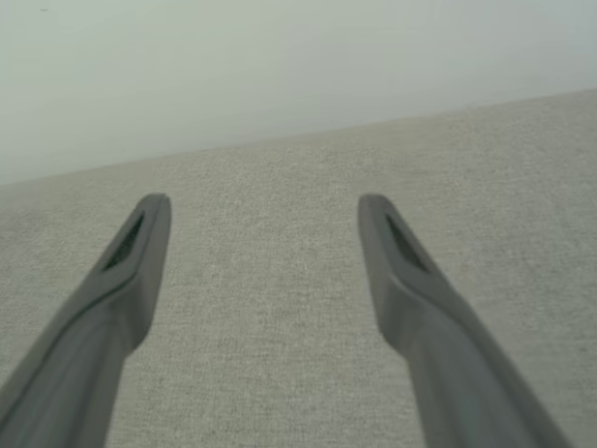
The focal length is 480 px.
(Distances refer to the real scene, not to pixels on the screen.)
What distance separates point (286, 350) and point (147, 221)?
0.610 ft

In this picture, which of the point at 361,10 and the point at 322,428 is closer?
the point at 322,428

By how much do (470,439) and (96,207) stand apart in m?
0.429

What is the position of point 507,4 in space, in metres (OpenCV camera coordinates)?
(0.233, -0.246, 0.523)

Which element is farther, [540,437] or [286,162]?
[286,162]

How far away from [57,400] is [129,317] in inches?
0.81

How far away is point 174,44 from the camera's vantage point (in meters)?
0.574

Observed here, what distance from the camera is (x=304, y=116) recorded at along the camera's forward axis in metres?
0.626

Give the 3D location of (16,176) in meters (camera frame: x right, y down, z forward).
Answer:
(-0.470, -0.078, 0.741)

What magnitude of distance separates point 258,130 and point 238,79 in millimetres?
77

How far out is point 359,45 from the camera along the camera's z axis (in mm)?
561

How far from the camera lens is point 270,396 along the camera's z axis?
24.8 cm

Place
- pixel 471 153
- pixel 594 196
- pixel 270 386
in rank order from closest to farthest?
pixel 270 386 → pixel 594 196 → pixel 471 153

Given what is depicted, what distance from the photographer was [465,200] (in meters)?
0.330

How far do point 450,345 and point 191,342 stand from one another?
0.768 feet

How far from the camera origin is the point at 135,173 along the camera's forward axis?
480 millimetres

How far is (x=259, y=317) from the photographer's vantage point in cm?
28.7

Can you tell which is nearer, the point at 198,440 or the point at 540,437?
the point at 540,437

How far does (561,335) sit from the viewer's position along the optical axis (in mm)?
244

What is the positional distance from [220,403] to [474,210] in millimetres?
199

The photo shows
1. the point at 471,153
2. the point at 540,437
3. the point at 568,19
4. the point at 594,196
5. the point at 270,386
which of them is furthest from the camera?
the point at 568,19

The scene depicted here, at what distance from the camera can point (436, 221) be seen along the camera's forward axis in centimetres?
32.0

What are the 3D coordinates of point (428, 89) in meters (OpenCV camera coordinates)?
(0.161, -0.169, 0.592)
